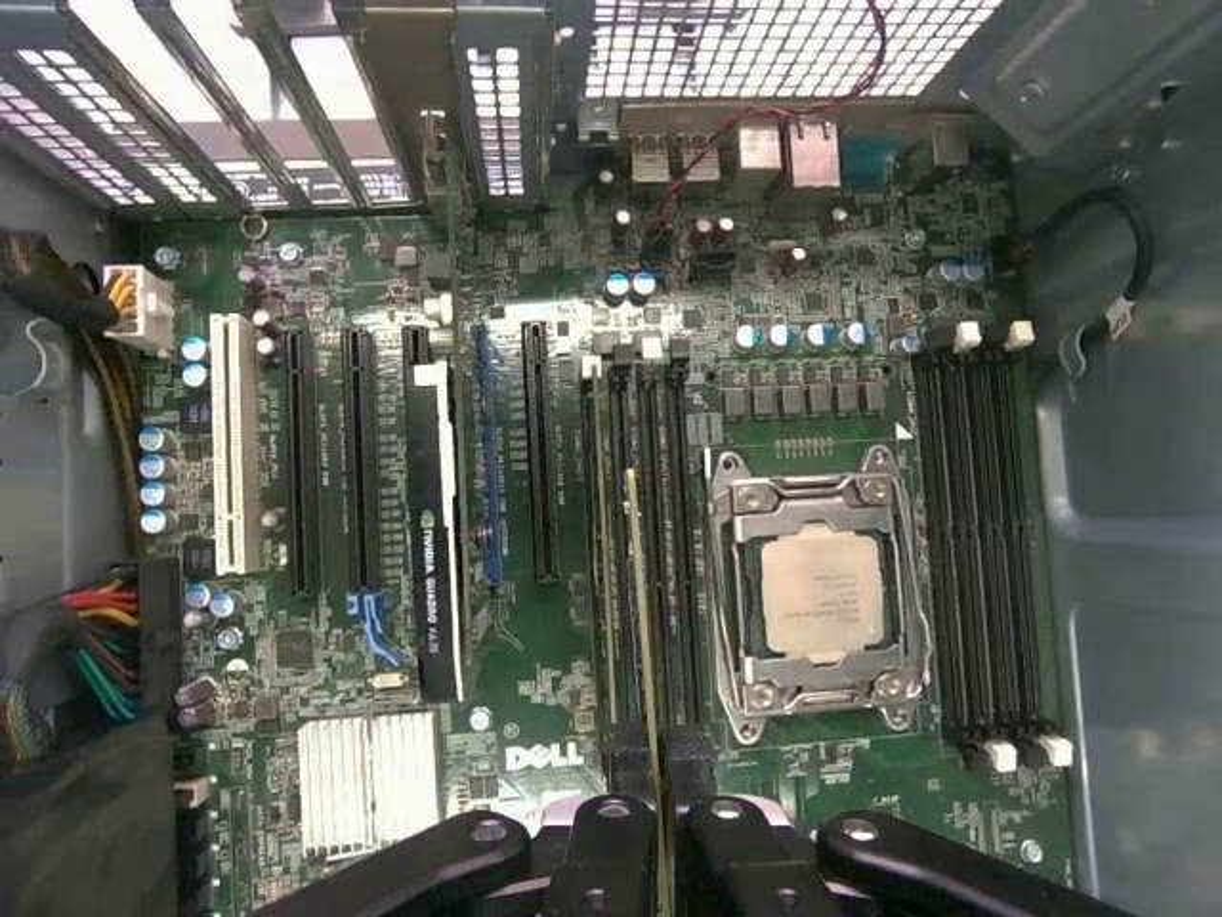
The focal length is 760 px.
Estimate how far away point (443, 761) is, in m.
0.258
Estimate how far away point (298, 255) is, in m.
0.264
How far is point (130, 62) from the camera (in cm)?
17.7
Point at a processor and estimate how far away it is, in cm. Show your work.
Pixel: (820, 598)
Endpoints: (822, 524), (822, 661)
Span in pixels = 661 − 524 = 137 px
Actual span ≈ 4.8 cm
Distance = focal length × actual span / span in pixels = 760 × 4.8 / 137 = 26.6 cm
